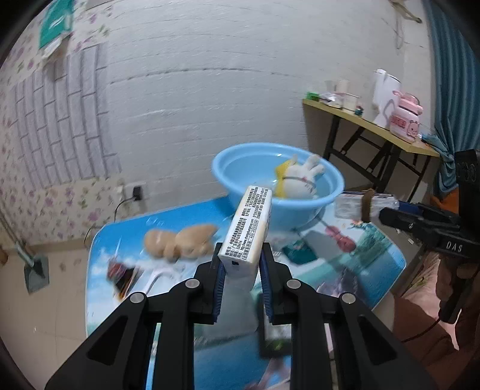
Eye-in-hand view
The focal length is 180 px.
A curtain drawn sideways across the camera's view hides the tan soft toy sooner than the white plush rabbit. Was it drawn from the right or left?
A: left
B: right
A: left
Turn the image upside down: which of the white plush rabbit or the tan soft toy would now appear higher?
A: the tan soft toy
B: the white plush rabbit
A: the tan soft toy
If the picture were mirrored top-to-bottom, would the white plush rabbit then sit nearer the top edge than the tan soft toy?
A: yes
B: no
B: no
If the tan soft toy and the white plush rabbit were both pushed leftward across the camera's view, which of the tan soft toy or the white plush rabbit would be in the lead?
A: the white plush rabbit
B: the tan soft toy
B: the tan soft toy
